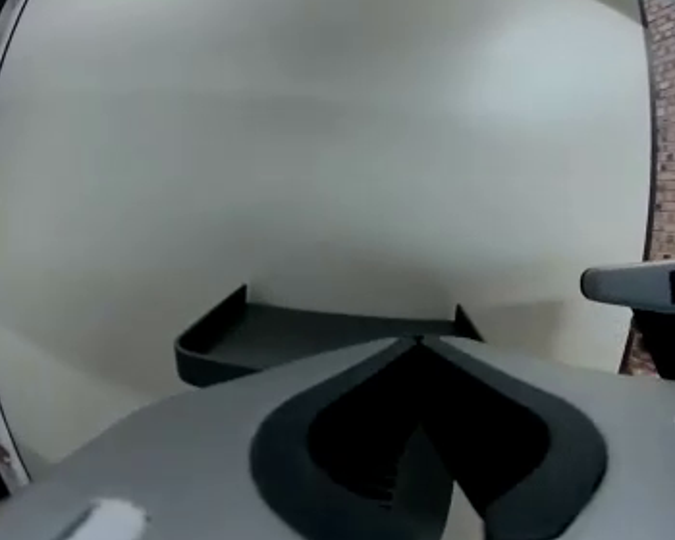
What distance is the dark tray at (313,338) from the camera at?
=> 20.0 centimeters
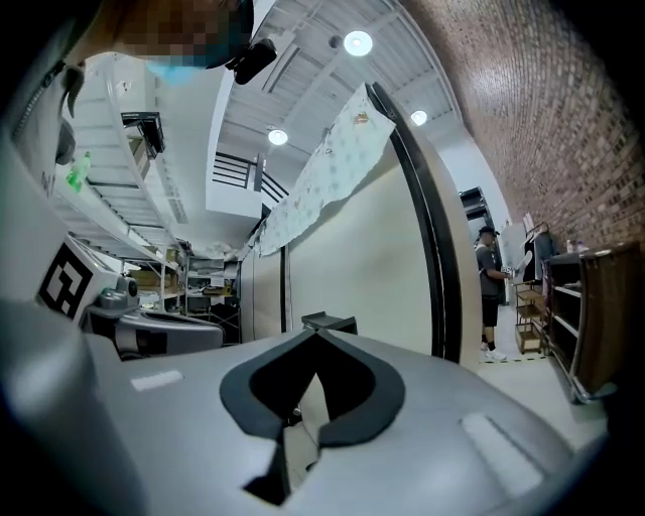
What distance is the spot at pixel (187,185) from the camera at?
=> 170.6 centimeters
